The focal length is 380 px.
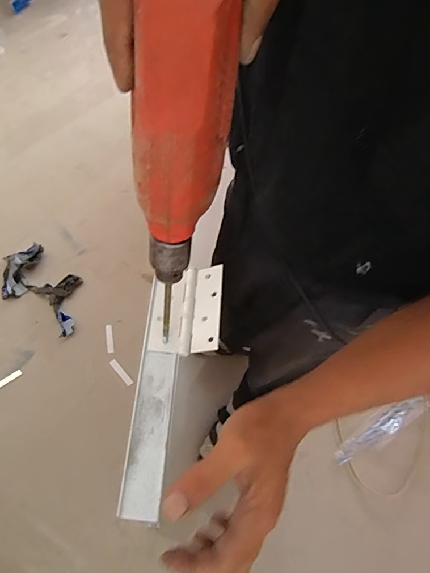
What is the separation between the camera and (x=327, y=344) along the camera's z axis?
1.802 feet

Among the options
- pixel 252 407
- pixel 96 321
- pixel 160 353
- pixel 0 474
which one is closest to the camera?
pixel 252 407

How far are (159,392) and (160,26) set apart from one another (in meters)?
0.28

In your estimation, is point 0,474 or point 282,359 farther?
point 0,474

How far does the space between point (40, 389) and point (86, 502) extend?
368mm

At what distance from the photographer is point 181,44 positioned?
196 mm

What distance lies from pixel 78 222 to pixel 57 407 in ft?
2.38

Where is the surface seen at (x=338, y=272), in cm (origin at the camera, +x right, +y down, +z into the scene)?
(13.2, -1.3, 42.4)

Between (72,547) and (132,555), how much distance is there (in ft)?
0.54

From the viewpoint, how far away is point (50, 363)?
115.7 cm

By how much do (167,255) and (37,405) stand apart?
1043mm

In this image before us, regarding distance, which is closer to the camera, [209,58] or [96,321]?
[209,58]

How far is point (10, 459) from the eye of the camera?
1012 millimetres

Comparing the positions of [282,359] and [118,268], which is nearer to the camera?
[282,359]

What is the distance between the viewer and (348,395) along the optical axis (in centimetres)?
29.2

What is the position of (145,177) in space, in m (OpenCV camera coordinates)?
(-0.044, -0.067, 0.241)

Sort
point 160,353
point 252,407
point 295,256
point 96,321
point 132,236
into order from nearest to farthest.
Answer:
point 252,407 → point 160,353 → point 295,256 → point 96,321 → point 132,236

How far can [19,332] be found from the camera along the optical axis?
1236mm

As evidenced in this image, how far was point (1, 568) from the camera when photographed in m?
0.86

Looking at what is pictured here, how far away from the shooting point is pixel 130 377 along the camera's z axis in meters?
1.15

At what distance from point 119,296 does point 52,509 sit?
693 mm

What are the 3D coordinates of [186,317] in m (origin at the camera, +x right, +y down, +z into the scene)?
(-0.030, 0.033, 0.393)

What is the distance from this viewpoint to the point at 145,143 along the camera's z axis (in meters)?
0.23
